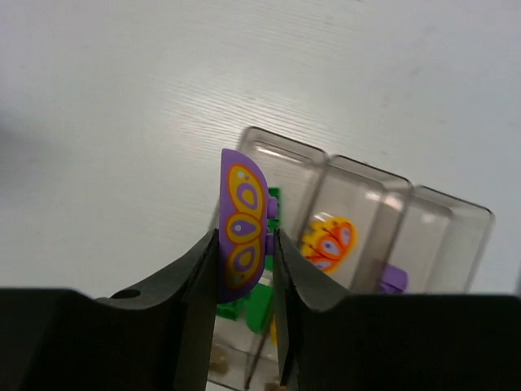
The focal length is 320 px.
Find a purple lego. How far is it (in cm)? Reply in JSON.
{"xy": [247, 207], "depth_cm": 12.8}
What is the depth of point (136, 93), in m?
0.34
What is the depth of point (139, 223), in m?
0.34
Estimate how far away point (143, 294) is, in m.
0.07
